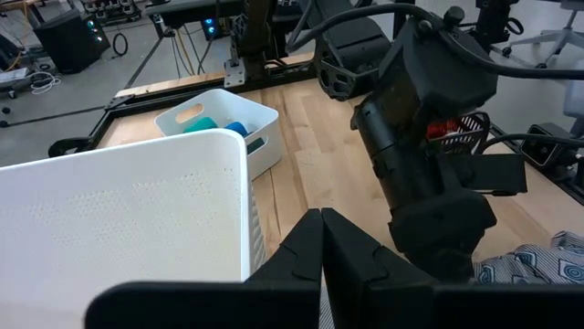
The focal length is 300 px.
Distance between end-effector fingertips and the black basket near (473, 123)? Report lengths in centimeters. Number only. 43.2
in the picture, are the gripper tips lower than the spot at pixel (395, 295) no
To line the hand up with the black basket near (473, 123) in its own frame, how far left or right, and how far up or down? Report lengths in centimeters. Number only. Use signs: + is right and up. [25.9, -3.5]
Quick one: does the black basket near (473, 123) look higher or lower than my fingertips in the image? higher
